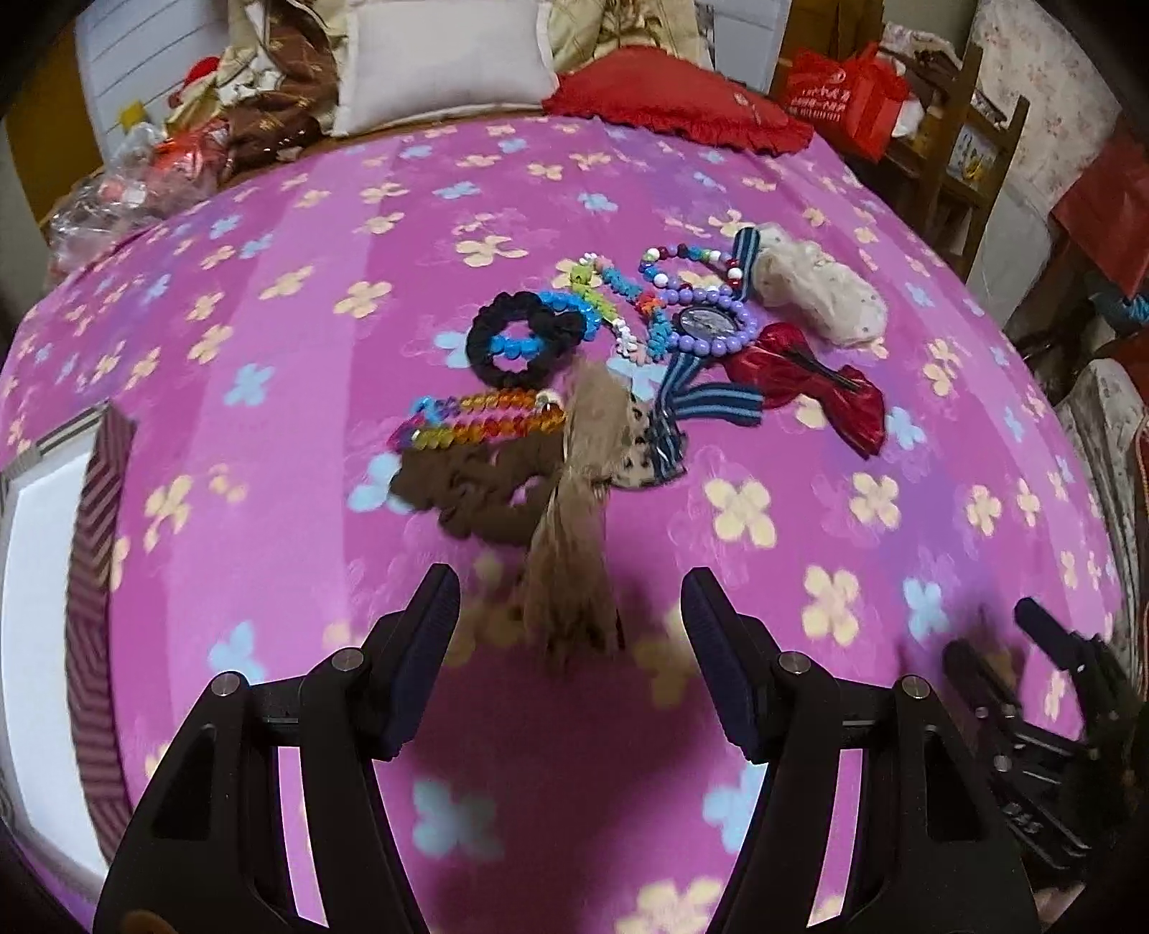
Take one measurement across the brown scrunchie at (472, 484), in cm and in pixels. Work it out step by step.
Real size ≈ 3.8 cm
Opposite edges: (476, 444), (476, 537)
Size in pixels = 537 − 444 = 93 px
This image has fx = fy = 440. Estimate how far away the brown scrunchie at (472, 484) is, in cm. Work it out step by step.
Distance = focal length × real size / size in pixels = 440 × 3.8 / 93 = 18.0 cm
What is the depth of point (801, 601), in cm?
17.7
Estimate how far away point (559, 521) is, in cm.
15.3
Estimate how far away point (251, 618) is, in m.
0.16
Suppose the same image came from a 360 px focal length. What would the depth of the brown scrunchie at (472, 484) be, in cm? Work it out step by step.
Distance = focal length × real size / size in pixels = 360 × 3.8 / 93 = 14.7 cm
